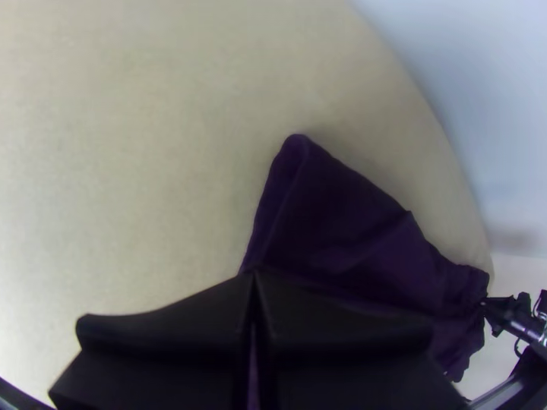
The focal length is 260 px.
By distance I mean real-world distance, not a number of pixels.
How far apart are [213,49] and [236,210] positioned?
0.102 m

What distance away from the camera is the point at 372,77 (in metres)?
0.222

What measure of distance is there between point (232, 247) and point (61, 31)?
17.3cm

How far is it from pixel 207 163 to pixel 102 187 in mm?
59

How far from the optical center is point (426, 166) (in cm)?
27.7

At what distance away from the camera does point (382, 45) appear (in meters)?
0.239

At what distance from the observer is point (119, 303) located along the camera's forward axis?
11.5cm

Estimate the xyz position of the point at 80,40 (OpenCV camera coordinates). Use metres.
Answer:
(-0.108, -0.097, 0.097)

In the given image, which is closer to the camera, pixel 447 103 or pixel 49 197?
pixel 49 197

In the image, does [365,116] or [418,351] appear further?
[365,116]

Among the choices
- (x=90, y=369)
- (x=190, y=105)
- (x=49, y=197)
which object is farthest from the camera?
(x=190, y=105)

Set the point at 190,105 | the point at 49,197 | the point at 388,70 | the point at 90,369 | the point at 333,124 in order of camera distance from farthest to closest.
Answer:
the point at 388,70 > the point at 333,124 > the point at 190,105 > the point at 49,197 > the point at 90,369

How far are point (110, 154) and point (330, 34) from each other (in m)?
0.202

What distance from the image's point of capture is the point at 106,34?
4.15 inches

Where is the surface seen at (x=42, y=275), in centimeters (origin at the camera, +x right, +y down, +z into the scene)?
(-11.8, 3.7, 9.3)

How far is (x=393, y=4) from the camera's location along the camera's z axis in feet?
0.885

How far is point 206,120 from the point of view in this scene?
0.459 feet

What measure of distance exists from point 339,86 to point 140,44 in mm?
152

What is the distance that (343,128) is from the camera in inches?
7.75

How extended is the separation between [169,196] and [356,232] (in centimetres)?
13.5

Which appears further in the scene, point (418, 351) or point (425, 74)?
point (425, 74)

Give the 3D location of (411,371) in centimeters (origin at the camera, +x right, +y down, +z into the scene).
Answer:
(2.9, 3.3, 4.0)

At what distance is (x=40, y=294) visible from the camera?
0.091 meters
